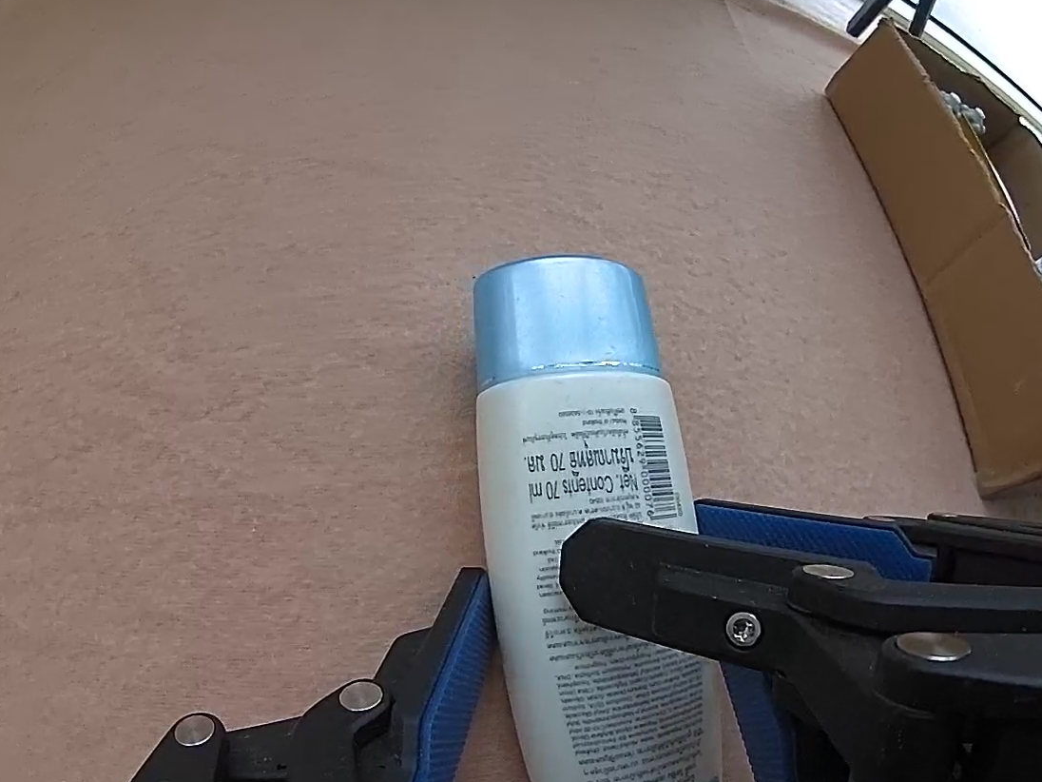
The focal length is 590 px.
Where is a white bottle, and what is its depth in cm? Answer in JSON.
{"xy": [578, 435], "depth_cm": 11.4}
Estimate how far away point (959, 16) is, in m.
0.500
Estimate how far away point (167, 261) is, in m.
0.121
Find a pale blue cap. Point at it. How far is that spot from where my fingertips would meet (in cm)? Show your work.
Where the fingertips would meet: pixel (604, 581), depth ≈ 13.1 cm
Pale blue cap: pixel (546, 314), depth ≈ 12.1 cm
Ahead = object depth - fingertip depth = 12.1 - 13.1 = -1.0 cm
Right of the fingertips ≈ -1.2 cm
Down from the fingertips ≈ -5.9 cm
Total distance = √(ahead² + right² + down²) = √((-1.0)² + (-1.2)² + (-5.9)²) = 6.1 cm
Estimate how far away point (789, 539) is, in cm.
12.1
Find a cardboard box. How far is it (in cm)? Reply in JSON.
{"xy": [1016, 375], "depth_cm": 19.1}
